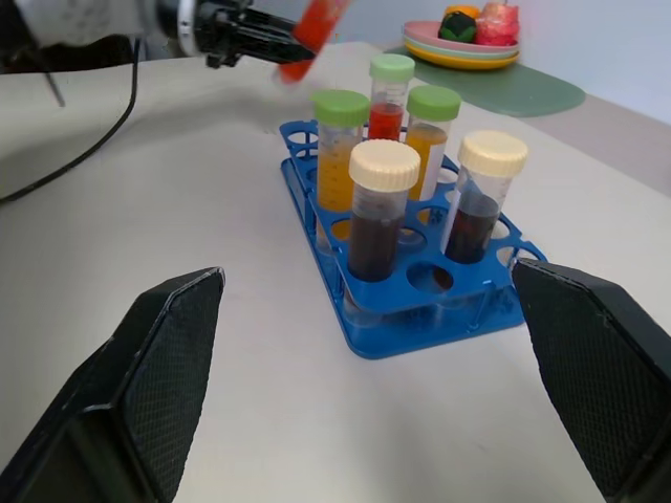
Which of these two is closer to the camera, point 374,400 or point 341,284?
point 374,400

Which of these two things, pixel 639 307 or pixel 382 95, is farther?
pixel 382 95

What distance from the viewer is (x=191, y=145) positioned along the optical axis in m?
0.441

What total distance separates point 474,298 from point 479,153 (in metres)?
0.103

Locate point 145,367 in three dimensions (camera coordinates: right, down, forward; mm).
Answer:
(-28, 18, 62)

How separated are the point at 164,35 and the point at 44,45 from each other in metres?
0.099

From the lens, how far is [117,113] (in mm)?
495

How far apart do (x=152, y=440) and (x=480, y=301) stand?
0.225 m

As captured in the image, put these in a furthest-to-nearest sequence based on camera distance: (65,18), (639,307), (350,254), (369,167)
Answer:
(65,18) > (350,254) > (369,167) > (639,307)

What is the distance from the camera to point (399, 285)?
0.781 ft

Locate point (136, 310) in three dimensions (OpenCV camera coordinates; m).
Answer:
(-0.034, 0.011, 0.072)

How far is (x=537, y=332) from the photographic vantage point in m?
0.089

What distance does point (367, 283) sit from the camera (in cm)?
23.9

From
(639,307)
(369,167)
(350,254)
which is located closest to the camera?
(639,307)

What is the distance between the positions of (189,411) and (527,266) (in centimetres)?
7.8

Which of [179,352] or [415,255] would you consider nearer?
[179,352]

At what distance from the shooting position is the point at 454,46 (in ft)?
2.148

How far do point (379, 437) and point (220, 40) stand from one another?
360 mm

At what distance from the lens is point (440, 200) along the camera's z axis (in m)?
0.305

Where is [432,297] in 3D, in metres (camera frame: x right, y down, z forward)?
(0.058, 0.026, 0.233)

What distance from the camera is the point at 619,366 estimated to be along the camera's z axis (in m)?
0.065

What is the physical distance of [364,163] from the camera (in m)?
0.198

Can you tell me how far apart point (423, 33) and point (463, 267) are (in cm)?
65.9
